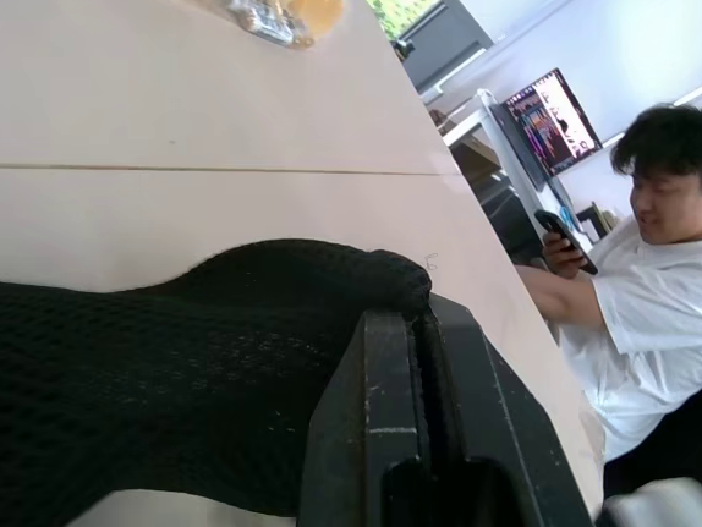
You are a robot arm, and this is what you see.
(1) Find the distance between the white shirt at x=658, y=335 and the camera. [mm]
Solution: approximately 859 mm
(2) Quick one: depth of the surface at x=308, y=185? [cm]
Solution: approximately 30.3 cm
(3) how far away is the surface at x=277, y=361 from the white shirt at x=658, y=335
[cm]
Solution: approximately 97.0 cm
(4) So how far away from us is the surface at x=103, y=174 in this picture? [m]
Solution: approximately 0.188 m
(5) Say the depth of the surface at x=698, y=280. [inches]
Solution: approximately 33.4 in
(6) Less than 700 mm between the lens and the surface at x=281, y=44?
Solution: yep
